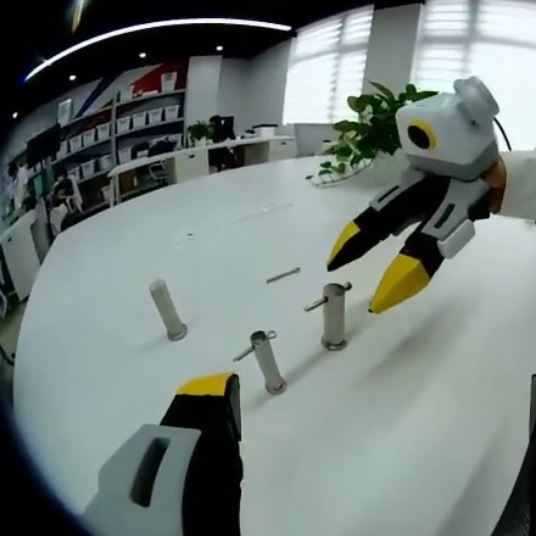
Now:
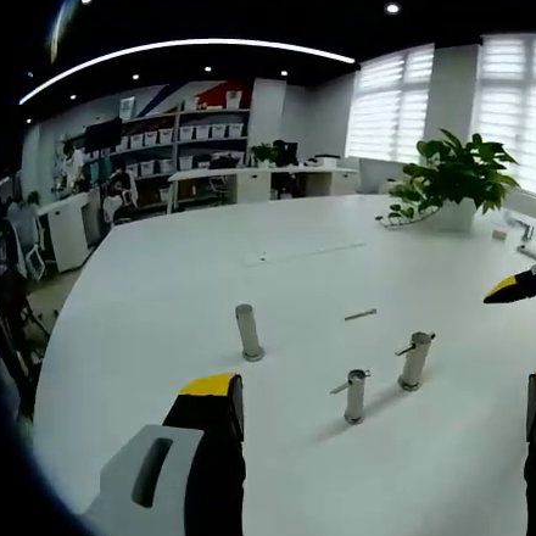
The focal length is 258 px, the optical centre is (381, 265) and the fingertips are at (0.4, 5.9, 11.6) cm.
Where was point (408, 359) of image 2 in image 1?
[325, 315]
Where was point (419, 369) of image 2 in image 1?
[340, 325]
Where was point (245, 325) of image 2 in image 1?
[162, 303]
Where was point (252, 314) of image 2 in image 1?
[167, 291]
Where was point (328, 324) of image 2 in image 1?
[249, 290]
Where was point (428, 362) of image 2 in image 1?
[348, 316]
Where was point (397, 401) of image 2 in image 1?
[323, 363]
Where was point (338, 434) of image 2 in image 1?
[259, 407]
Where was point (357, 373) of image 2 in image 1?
[259, 335]
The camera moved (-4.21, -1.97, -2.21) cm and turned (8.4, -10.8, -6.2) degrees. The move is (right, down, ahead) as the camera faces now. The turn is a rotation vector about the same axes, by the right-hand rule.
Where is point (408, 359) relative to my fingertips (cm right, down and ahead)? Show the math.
Same point in image 1: (325, 315)
Lens distortion: too large to triangulate
Estimated depth ≈ 24.0 cm
Right of the camera ≈ 2.7 cm
Down from the camera ≈ 9.3 cm
Offset = (right, down, depth) - fingertips = (2.7, 9.3, 24.0) - (0.4, 5.9, 11.6) = (2.3, 3.4, 12.4) cm
Between the fingers? no
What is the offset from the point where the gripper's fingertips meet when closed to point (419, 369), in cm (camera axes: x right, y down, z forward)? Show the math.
Same point in image 1: (340, 325)
Lens distortion: too large to triangulate
Estimated depth ≈ 24.3 cm
Right of the camera ≈ 3.9 cm
Down from the camera ≈ 10.5 cm
Offset = (right, down, depth) - fingertips = (3.9, 10.5, 24.3) - (0.4, 5.9, 11.6) = (3.5, 4.6, 12.7) cm
Between the fingers? no
